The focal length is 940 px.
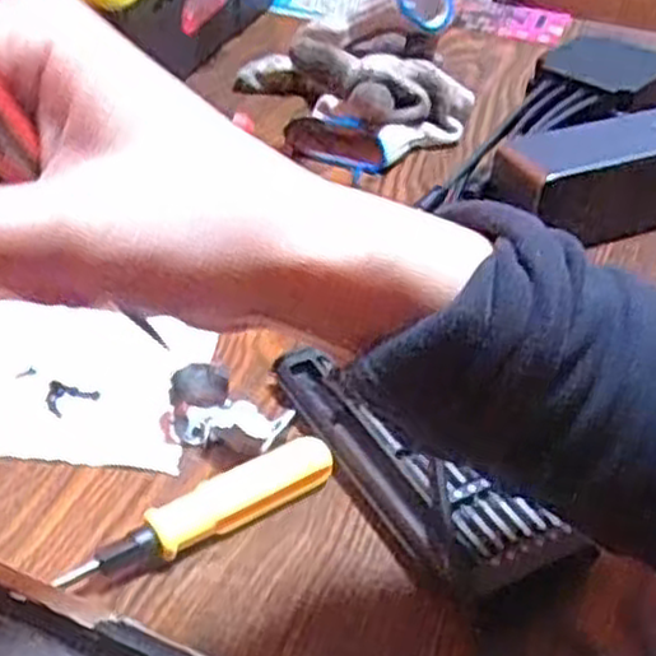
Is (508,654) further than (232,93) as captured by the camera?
No

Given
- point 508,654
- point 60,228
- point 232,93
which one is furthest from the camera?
point 232,93

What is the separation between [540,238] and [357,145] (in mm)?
370

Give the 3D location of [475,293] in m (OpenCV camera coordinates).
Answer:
(0.036, -0.008, 0.233)

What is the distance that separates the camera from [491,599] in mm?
347

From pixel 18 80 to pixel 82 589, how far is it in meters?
0.217

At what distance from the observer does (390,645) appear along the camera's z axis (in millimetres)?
341

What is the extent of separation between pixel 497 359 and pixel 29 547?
0.221 meters

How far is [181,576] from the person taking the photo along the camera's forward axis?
1.182 ft

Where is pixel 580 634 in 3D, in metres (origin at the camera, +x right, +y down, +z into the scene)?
(0.091, 0.111, 0.337)

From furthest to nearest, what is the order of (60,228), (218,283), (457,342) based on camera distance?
(457,342)
(218,283)
(60,228)

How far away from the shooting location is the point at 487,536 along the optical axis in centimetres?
36.2

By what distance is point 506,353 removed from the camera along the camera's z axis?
0.789 feet

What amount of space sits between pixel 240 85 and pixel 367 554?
0.435m

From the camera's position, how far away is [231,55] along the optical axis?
742 millimetres

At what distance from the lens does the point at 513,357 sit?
24.2 cm

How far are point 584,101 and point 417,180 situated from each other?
0.113 meters

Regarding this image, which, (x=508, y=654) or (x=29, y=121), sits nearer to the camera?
(x=29, y=121)

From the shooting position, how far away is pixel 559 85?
1.990 feet

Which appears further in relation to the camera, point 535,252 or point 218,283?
point 535,252

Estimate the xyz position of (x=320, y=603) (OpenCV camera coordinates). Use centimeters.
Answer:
(-0.3, 10.4, 35.0)

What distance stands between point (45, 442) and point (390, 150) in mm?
298

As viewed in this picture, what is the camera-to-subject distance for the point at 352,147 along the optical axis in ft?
2.002
